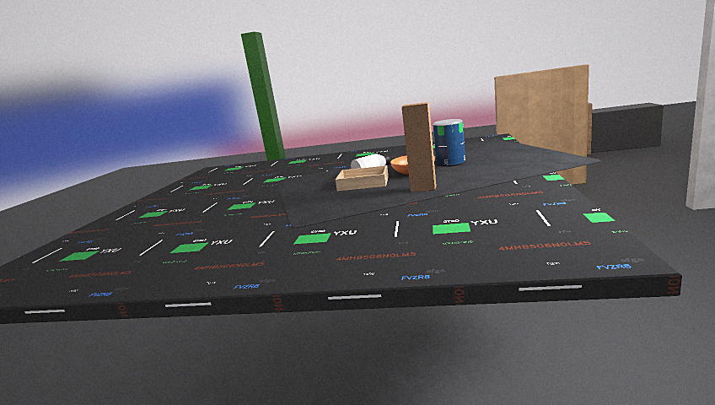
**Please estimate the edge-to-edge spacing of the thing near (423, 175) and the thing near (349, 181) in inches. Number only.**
2.8

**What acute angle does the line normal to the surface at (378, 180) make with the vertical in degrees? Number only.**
90

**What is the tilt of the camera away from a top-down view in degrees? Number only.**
73

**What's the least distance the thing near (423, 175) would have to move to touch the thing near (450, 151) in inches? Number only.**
6.7

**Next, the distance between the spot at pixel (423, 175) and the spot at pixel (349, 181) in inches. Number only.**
7.3

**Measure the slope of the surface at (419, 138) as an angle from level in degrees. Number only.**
90

